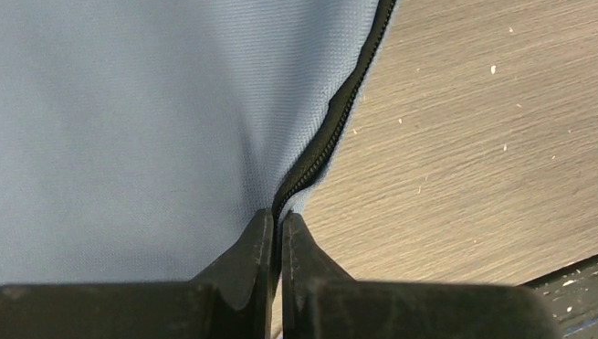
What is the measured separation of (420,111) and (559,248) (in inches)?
7.58

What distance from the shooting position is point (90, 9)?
0.197 m

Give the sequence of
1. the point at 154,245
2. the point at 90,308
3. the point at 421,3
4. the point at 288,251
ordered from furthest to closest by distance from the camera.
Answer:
1. the point at 421,3
2. the point at 154,245
3. the point at 288,251
4. the point at 90,308

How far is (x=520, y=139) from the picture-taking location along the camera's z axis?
31.4cm

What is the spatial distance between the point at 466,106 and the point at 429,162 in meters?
0.048

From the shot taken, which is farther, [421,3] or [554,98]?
[554,98]

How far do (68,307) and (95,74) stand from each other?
205 mm

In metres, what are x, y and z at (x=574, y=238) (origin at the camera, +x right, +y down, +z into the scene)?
(0.243, 0.061, 0.356)

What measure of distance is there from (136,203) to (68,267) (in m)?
0.057

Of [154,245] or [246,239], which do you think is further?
[154,245]

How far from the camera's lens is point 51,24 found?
19.4 centimetres

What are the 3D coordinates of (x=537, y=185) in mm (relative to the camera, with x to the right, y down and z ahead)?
(195, 13, 329)

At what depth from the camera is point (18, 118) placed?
0.203m

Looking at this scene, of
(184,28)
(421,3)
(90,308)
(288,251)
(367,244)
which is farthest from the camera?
(367,244)

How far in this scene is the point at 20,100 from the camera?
0.201 meters

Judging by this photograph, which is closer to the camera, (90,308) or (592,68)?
(90,308)

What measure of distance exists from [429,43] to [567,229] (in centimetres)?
21.4

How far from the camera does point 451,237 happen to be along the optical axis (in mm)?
317

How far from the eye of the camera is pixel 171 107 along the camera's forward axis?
8.60 inches

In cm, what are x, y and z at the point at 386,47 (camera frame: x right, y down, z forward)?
(5.8, -8.2, 26.6)

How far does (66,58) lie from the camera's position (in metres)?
0.200

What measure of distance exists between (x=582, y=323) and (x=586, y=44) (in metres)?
0.257

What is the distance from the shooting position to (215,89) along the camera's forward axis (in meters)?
0.219
